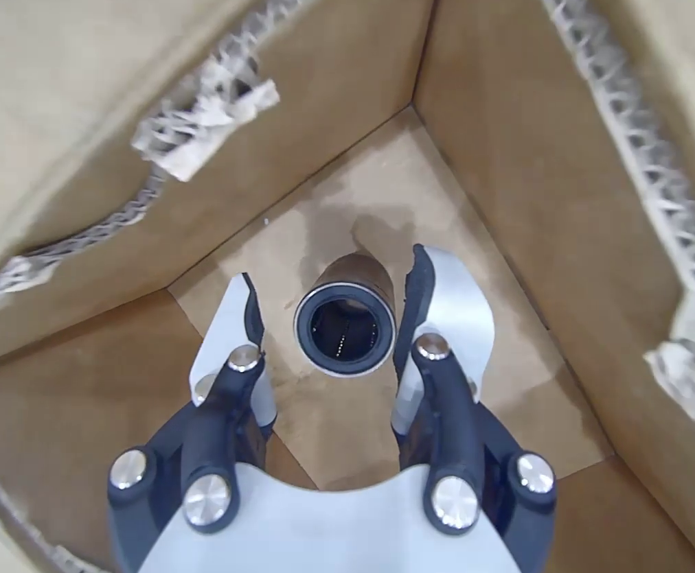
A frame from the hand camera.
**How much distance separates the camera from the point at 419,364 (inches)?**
3.0 in

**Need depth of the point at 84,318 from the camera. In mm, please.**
171 mm

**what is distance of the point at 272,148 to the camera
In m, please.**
0.120 m

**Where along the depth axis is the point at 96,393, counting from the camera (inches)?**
6.5 in

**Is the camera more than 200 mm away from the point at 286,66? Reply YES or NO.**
NO

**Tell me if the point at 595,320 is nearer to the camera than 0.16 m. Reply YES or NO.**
YES

